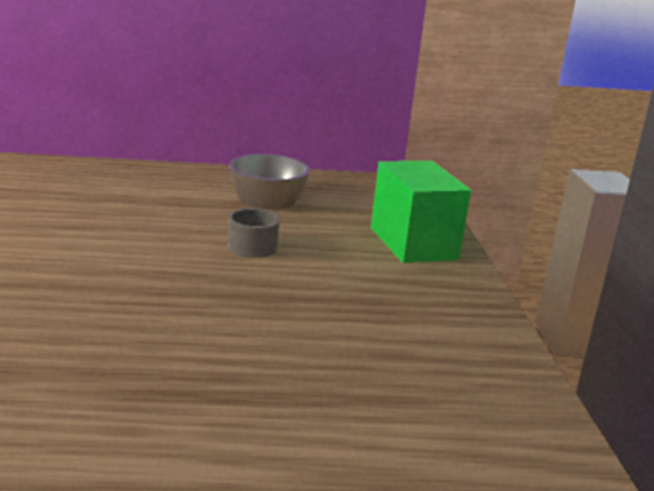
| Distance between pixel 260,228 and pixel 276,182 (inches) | 4.7 |
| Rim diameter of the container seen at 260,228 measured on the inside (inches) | 1.8 |
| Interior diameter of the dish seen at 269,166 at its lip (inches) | 3.3 |
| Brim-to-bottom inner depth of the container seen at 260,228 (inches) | 1.1 |
